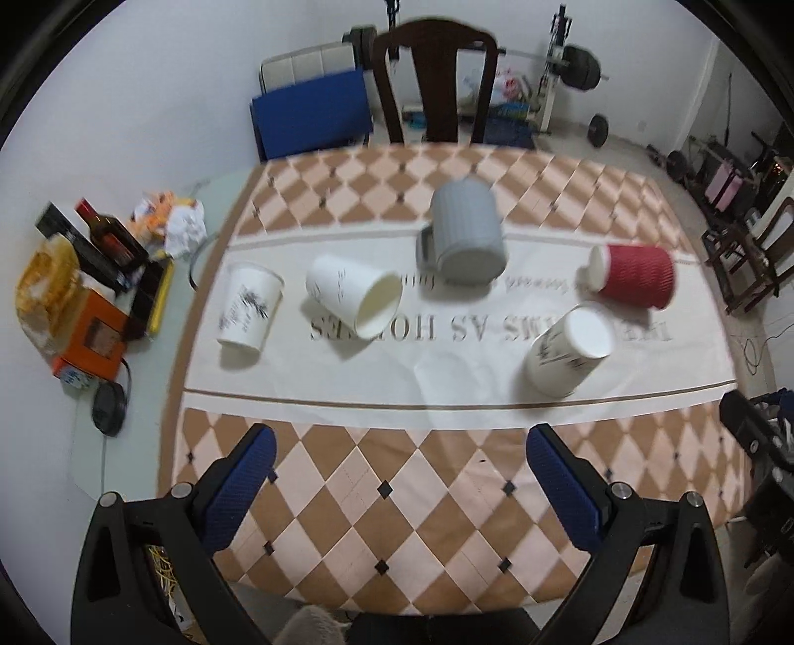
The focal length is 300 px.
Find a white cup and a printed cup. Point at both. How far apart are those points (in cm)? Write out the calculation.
White cup: pixel (362, 294), depth ≈ 27.6 cm
Printed cup: pixel (254, 288), depth ≈ 30.3 cm
Gap in the image plane ≈ 12.5 cm
Depth gap = 30.3 − 27.6 = 2.7 cm
Straight-line distance = √(gap in the image plane² + depth gap²) = √(12.5² + 2.7²) = 12.8 cm
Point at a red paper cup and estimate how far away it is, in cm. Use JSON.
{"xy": [638, 276], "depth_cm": 27.6}
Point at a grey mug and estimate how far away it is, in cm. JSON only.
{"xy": [461, 245], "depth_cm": 28.9}
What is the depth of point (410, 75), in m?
1.520
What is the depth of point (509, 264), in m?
0.360
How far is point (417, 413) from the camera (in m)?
0.296
